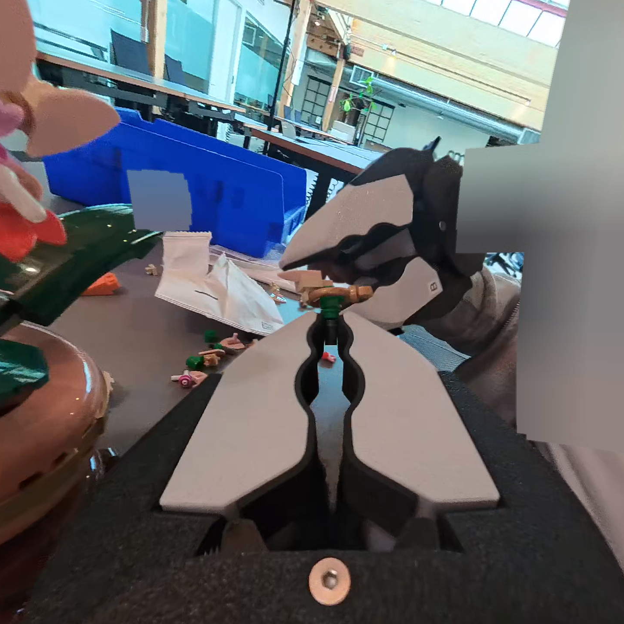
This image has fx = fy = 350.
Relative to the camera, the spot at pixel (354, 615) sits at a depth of 4.3 centimetres.
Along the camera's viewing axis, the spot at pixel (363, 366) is 9.5 centimetres out.
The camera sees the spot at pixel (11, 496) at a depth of 8.8 centimetres.
